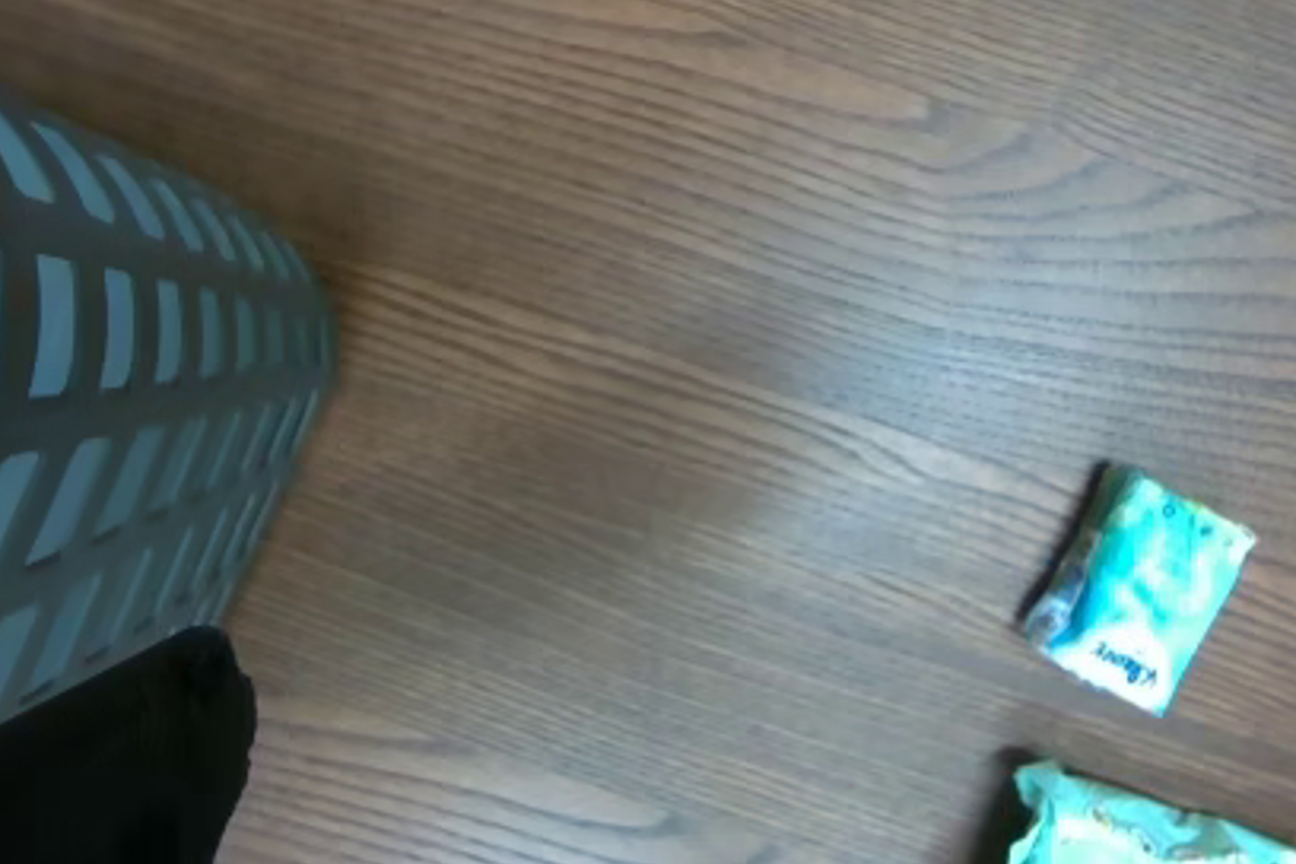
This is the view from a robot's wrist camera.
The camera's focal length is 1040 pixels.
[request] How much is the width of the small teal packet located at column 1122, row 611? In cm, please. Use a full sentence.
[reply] For the small teal packet located at column 1122, row 611, the width is 5.3 cm.
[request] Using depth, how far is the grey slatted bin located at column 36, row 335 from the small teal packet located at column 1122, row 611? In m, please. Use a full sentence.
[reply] Going straight from the grey slatted bin located at column 36, row 335 to the small teal packet located at column 1122, row 611 covers 0.323 m.
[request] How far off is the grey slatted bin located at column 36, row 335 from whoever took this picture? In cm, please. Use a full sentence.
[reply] From the viewpoint of this photo, the grey slatted bin located at column 36, row 335 is 17.4 cm away.
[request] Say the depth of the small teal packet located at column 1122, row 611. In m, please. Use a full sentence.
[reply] The small teal packet located at column 1122, row 611 has a depth from the camera of 0.355 m.
